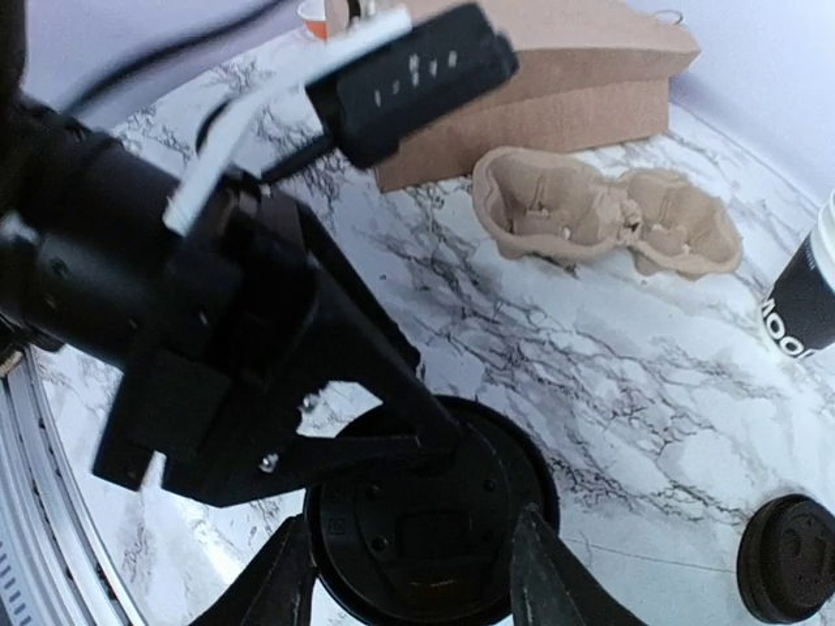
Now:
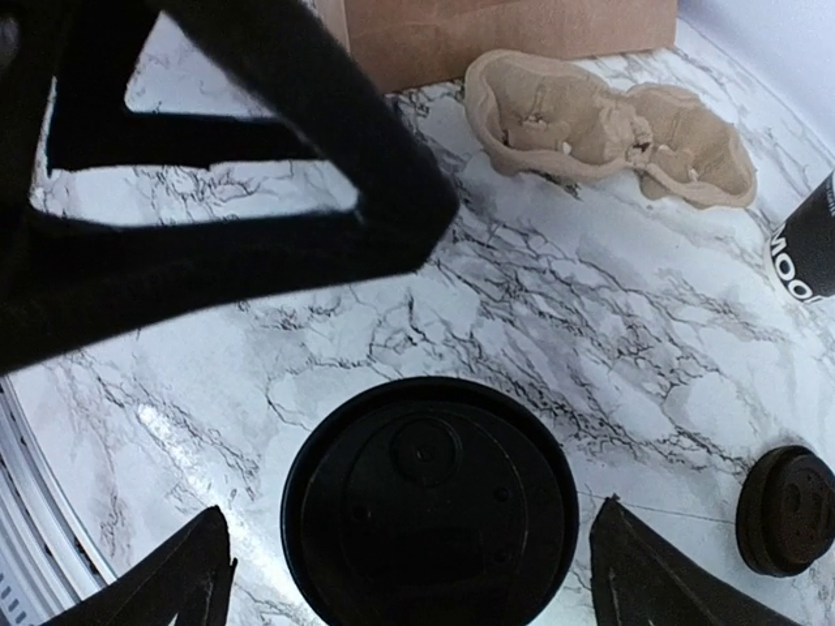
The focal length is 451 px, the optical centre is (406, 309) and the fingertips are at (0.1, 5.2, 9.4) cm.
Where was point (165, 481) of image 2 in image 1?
[191, 517]
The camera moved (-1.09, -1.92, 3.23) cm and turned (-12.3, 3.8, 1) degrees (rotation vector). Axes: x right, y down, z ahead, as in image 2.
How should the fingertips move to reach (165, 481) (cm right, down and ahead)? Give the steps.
Same point in image 1: (191, 517)
Lens distortion: too large to triangulate
Estimated depth ≈ 22.0 cm
Right of the camera ≈ -13.9 cm
Down from the camera ≈ 9.9 cm
From the fingertips = (right, down, depth) − fingertips = (-13.9, 9.9, 22.0) − (0.1, 5.2, 9.4) = (-14.0, 4.7, 12.6) cm
If I closed now, would that point be between the fingertips? no
